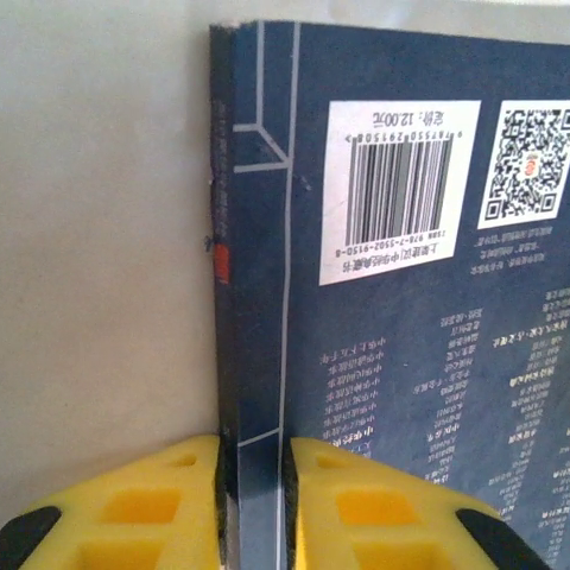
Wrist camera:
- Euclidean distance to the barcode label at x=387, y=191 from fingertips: 57 millimeters
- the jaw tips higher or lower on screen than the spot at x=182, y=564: higher
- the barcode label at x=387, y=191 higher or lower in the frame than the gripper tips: higher
